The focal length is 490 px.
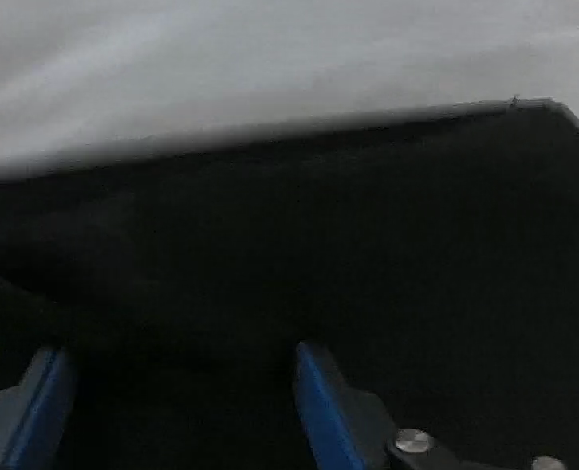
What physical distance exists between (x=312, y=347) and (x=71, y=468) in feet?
0.223

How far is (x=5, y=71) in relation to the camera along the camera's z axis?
134mm

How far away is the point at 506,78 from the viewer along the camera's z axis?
6.89 inches

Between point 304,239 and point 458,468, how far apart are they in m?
0.072

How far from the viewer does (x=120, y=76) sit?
5.56 inches

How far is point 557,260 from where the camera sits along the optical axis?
14.9 centimetres

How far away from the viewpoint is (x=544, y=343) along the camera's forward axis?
0.462ft

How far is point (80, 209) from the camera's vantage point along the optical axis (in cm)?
12.1

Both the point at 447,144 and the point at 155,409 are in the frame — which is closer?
the point at 155,409

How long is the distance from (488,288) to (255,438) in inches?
3.14

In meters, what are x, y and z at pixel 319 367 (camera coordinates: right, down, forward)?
(0.007, 0.029, 0.106)

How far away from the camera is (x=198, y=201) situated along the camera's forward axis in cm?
12.6

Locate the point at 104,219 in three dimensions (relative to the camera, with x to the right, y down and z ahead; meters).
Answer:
(-0.048, -0.004, 0.120)

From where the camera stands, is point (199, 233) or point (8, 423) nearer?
point (8, 423)

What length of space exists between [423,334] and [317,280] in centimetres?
3.5

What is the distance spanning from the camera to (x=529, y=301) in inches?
5.60

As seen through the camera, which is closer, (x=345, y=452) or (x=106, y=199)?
(x=345, y=452)

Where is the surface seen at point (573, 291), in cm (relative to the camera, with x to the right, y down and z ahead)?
(9.9, 2.0, 14.8)

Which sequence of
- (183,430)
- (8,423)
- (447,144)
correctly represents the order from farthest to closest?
1. (447,144)
2. (183,430)
3. (8,423)

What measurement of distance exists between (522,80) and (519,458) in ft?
0.455

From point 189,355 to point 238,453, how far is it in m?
0.028

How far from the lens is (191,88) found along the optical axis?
14.4 cm

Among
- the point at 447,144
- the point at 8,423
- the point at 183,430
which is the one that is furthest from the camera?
the point at 447,144
